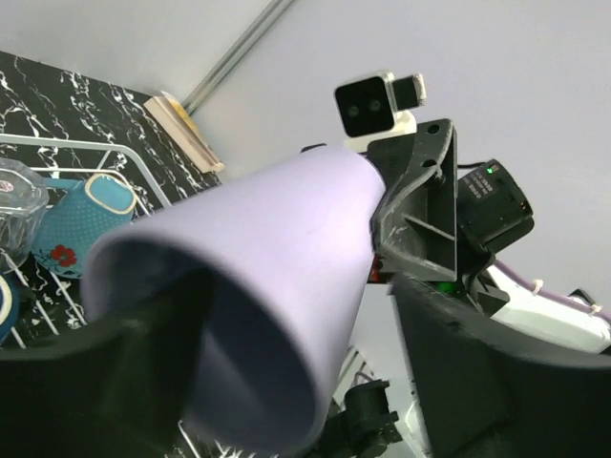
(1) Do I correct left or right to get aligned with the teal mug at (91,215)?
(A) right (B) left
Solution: (B)
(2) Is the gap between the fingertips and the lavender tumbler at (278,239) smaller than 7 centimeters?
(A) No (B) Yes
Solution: (B)
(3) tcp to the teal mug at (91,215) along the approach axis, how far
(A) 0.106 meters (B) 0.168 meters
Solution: (B)
